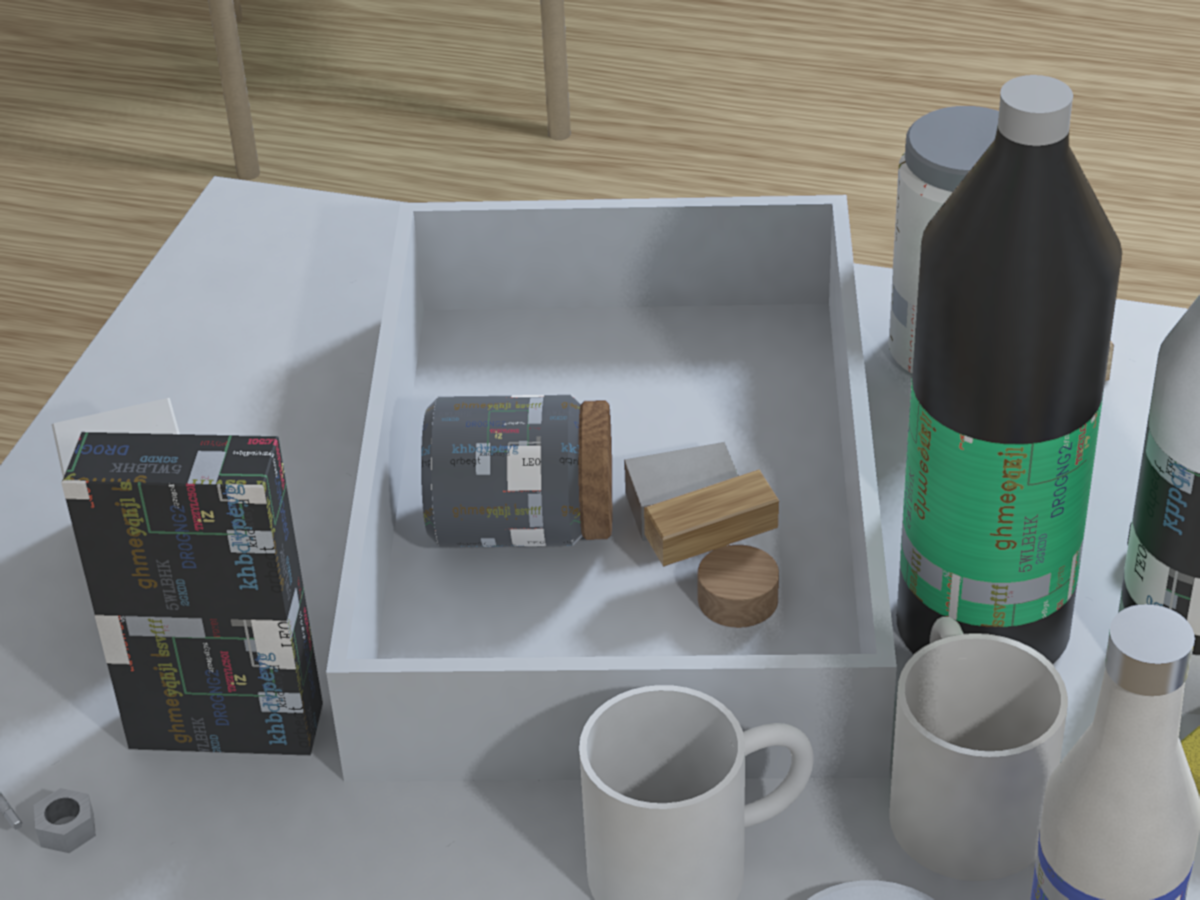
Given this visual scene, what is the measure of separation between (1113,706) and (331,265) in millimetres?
711

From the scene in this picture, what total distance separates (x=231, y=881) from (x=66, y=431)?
275mm

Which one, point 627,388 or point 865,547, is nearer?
point 865,547

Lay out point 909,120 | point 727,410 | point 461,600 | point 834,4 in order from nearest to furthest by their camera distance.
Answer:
point 461,600 < point 727,410 < point 909,120 < point 834,4

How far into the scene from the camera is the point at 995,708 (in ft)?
3.471

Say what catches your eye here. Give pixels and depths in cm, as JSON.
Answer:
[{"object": "bottle", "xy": [1007, 385], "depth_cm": 100.3}, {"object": "nut", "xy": [59, 810], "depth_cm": 107.7}]

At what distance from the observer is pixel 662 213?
4.340 feet

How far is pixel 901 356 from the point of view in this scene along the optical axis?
130.5 centimetres

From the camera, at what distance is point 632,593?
1179 mm

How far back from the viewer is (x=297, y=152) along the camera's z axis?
2776mm

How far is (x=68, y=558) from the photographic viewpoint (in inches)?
48.01

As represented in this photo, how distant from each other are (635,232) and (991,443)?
0.365m

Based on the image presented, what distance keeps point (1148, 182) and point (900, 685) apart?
1774mm

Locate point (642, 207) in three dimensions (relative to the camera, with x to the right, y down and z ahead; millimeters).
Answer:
(25, -141, 1320)

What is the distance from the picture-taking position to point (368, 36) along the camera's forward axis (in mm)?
2983

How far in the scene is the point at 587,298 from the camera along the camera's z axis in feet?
4.474

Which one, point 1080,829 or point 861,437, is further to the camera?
point 861,437

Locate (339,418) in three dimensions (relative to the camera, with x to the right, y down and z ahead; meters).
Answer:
(-0.149, -0.018, 1.301)
